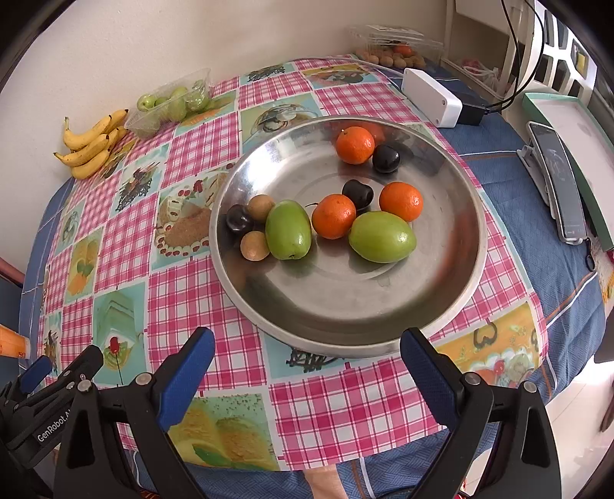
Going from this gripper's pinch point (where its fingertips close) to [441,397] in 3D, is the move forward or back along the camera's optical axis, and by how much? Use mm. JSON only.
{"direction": "back", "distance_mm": 65}

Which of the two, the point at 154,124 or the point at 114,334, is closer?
the point at 114,334

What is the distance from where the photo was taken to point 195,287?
0.663 feet

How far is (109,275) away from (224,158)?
0.216m

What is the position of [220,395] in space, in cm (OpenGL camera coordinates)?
(-6.8, -10.5, -15.9)

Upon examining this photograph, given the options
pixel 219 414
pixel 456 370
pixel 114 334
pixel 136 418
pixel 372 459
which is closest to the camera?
pixel 136 418

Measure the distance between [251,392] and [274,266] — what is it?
0.343 feet

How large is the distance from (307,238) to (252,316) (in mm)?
70

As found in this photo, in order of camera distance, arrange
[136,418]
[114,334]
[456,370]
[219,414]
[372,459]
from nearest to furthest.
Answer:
1. [136,418]
2. [456,370]
3. [372,459]
4. [219,414]
5. [114,334]

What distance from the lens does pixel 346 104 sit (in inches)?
10.79

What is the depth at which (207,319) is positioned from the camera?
0.188 m

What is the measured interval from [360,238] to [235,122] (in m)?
0.273

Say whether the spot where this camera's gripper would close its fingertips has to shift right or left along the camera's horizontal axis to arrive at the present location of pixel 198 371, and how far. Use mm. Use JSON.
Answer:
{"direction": "left", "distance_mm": 48}

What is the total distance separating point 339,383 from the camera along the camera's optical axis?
0.498ft

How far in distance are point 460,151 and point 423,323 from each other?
228 mm

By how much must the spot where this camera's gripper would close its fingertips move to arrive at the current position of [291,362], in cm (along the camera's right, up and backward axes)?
(-1.2, -3.7, -3.5)

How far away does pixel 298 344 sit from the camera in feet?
0.456

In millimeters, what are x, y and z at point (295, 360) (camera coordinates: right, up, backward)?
(-8, -72, -165)

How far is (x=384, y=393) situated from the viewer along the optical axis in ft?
0.470

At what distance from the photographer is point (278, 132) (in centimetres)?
21.8

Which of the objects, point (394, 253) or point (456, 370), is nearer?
point (456, 370)

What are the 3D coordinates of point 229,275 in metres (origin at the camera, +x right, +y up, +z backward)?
(-0.056, -0.009, -0.166)

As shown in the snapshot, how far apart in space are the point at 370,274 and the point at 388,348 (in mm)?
68

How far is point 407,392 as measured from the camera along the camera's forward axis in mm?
140

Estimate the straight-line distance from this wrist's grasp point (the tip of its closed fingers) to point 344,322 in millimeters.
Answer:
49

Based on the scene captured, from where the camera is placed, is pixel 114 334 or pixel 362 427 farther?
pixel 114 334

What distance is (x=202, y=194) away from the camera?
24.6cm
